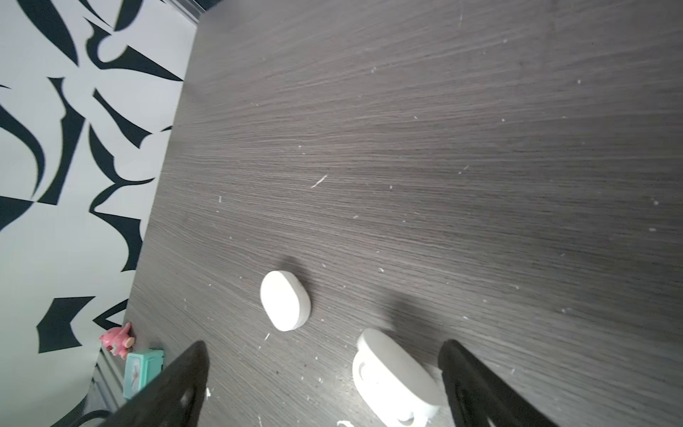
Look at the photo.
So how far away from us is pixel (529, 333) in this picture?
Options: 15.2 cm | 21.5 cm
15.2 cm
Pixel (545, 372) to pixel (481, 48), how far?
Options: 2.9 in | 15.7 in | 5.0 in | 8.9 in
8.9 in
